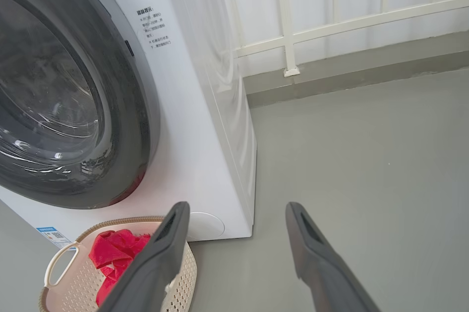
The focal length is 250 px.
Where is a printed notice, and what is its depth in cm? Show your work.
Location: (151, 20)
Edges: (142, 30), (166, 24)
Size in the image = sqrt((166 - 142)^2 + (30 - 24)^2) = 25 px
Physical size ≈ 3.2 cm
Depth = focal length * physical size / size in the image = 250 * 3.2 / 25 = 32.0 cm
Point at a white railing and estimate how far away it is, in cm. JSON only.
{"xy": [288, 39], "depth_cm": 110.5}
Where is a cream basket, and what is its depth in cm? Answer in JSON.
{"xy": [68, 306], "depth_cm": 51.1}
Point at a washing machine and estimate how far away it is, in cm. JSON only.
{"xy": [79, 93], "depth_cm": 42.8}
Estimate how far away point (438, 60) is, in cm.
97.7
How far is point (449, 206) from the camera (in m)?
0.541
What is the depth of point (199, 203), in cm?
53.0
